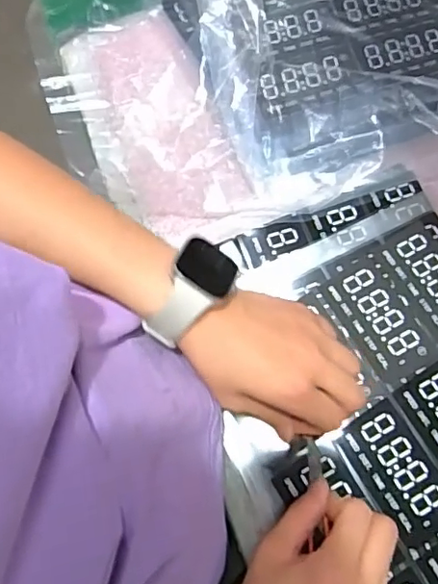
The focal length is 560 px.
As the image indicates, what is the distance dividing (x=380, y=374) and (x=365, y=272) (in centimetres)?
7.8

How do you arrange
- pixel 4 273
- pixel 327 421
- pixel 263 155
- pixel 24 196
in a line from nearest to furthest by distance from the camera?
pixel 4 273, pixel 24 196, pixel 327 421, pixel 263 155

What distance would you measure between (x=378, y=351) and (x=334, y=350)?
0.061 metres

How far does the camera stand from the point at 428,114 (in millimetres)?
436

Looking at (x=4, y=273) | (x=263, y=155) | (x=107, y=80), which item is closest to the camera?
(x=4, y=273)

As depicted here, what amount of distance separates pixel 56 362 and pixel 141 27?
1.214ft

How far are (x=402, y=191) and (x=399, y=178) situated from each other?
0.037 ft

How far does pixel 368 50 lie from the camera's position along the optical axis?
1.496 ft

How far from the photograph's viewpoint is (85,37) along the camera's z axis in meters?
0.504

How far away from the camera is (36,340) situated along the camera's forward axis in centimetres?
24.1

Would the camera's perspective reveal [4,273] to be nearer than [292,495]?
Yes

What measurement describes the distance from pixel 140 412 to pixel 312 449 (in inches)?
5.87

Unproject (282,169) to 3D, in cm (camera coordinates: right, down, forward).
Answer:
(5.1, -9.8, 44.2)

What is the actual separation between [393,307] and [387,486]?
12.7cm

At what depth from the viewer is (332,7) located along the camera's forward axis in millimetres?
471

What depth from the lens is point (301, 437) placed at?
395 mm

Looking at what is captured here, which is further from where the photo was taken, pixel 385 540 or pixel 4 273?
pixel 385 540

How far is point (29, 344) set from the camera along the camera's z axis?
9.37 inches

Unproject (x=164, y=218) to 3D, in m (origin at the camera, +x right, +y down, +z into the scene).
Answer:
(-0.043, -0.059, 0.453)

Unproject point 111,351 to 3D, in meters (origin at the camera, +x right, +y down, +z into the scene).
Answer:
(-0.058, 0.032, 0.319)

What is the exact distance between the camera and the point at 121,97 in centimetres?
48.8

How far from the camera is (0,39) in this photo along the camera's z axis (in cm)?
152.5

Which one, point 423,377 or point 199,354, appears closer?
point 199,354
